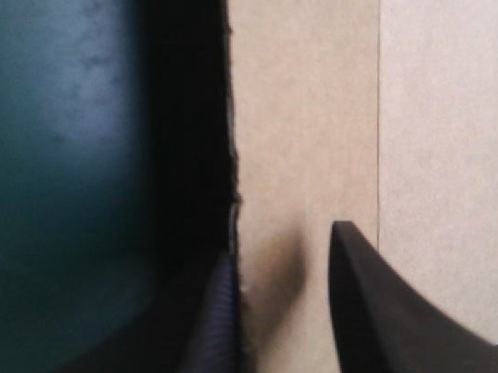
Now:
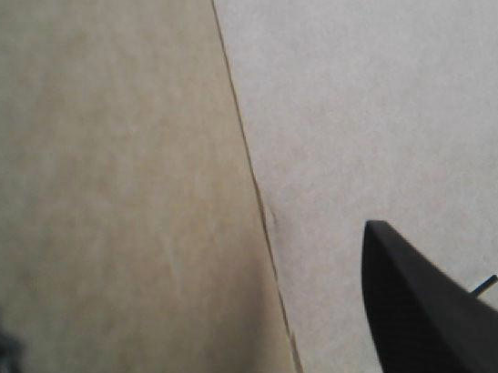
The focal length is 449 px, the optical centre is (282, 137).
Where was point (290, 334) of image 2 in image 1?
hidden
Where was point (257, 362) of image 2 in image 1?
hidden
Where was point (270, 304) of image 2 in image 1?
hidden
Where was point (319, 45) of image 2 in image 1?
[435, 108]
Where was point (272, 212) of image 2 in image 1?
[384, 227]
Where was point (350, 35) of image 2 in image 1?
[456, 105]
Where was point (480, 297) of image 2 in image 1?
out of view
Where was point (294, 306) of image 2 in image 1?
hidden
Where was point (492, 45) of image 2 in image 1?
out of view
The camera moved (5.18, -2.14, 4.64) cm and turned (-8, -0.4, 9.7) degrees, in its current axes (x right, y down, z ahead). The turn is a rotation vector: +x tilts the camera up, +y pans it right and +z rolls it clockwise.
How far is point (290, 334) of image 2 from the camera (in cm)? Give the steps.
Match in image 1: hidden, so can't triangulate
Depth ≈ 16.0 cm
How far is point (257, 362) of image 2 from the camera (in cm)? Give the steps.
Match in image 1: hidden, so can't triangulate
Depth ≈ 15.3 cm
